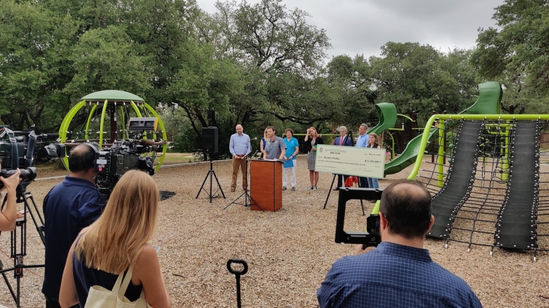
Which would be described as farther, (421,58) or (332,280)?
(421,58)

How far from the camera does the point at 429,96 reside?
73.9 ft

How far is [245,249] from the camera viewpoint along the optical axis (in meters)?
4.16

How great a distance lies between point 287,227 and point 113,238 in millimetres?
4008

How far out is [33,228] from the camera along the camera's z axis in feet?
17.4

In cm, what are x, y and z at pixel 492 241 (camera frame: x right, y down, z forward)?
(293, 119, 453)

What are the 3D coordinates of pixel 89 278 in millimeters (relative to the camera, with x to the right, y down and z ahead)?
(-715, 481, 1301)

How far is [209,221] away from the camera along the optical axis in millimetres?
5434

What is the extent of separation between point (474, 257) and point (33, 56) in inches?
493

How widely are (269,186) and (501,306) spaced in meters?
3.84

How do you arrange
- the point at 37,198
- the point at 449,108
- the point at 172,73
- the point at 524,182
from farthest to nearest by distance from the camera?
the point at 449,108, the point at 172,73, the point at 37,198, the point at 524,182

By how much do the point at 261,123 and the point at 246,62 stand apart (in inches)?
149

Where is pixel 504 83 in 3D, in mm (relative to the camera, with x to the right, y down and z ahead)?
(17309, -5315, 25312)

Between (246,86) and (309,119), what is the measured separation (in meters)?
5.17

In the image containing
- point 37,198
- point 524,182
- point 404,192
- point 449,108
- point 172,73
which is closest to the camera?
point 404,192

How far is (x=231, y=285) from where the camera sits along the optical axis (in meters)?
3.22

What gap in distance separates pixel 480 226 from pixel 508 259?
5.17ft

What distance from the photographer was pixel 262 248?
4.19 m

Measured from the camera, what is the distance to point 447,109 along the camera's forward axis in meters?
22.7

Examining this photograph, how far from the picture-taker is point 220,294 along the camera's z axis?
3031 millimetres

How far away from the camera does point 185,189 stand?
331 inches

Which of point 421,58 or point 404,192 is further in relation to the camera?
point 421,58

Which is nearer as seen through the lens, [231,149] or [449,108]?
[231,149]
